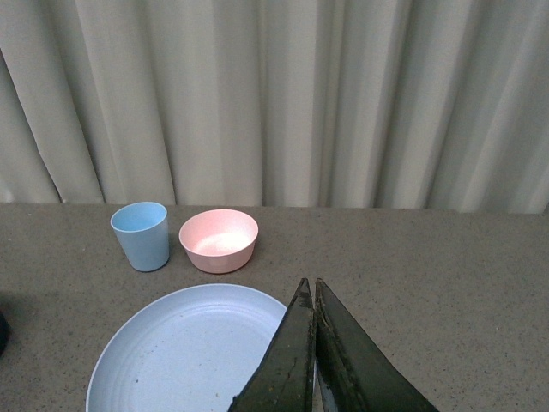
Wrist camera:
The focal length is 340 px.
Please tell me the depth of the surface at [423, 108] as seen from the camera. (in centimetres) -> It's about 57.8 centimetres away.
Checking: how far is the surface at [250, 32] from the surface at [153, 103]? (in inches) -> It comes to 7.9 inches.
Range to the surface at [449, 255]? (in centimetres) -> Maybe 54.8 centimetres.
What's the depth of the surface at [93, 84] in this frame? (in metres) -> Roughly 0.560 metres.
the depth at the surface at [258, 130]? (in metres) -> Its depth is about 0.608 metres.
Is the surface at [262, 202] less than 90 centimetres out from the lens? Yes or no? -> yes
